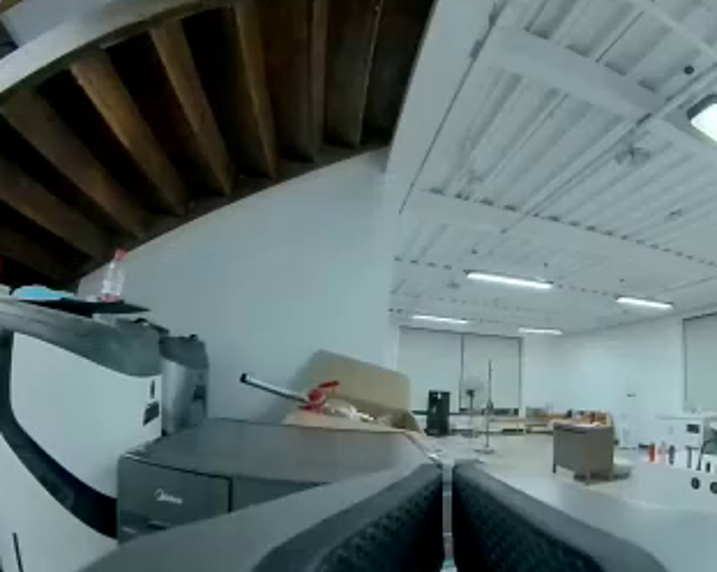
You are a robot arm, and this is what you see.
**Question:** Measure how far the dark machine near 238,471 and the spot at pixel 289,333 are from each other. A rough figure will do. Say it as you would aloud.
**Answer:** one hundred forty-five centimetres

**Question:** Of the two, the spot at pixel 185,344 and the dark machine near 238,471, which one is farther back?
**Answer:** the spot at pixel 185,344

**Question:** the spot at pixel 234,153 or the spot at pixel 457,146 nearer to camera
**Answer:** the spot at pixel 234,153

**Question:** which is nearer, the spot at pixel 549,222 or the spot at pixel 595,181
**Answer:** the spot at pixel 595,181

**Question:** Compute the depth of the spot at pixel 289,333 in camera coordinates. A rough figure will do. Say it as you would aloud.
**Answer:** one hundred ninety-six centimetres

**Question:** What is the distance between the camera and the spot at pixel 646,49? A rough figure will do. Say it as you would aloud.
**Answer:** one hundred eleven centimetres

